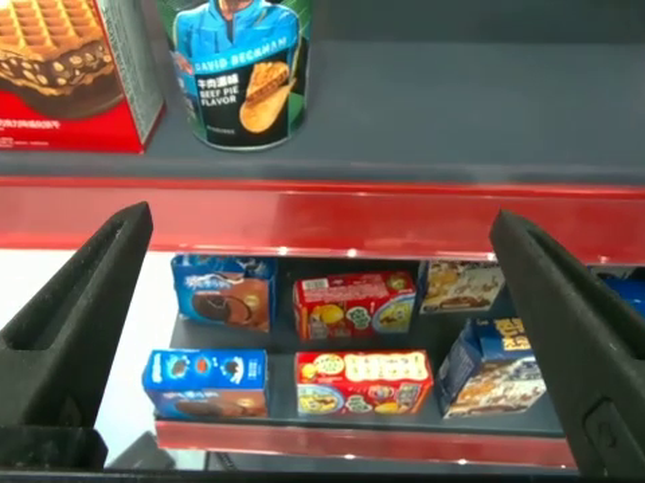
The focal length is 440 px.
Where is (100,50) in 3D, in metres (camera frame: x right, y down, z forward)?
(-0.094, -0.081, 0.178)

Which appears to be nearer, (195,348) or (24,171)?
(24,171)

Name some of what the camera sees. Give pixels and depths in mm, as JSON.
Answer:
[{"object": "green can", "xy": [243, 74], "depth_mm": 193}]

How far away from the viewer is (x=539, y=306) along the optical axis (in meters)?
0.107

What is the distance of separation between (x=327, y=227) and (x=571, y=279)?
0.132 meters

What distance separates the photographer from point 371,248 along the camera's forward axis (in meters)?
0.229

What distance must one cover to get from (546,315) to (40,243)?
232 millimetres

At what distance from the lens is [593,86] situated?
0.277 meters

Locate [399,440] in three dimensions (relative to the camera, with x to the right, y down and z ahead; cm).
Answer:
(8.8, 23.1, 51.3)

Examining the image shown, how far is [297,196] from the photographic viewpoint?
215 mm

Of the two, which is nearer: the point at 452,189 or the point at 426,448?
the point at 452,189

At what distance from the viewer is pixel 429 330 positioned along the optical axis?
0.589 m

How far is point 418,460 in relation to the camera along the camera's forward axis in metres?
0.536

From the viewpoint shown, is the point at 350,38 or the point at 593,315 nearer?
the point at 593,315

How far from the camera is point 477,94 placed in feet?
0.868

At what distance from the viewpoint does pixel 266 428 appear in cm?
49.4

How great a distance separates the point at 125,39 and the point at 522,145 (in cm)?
19.8

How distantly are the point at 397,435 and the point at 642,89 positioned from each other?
40.2cm
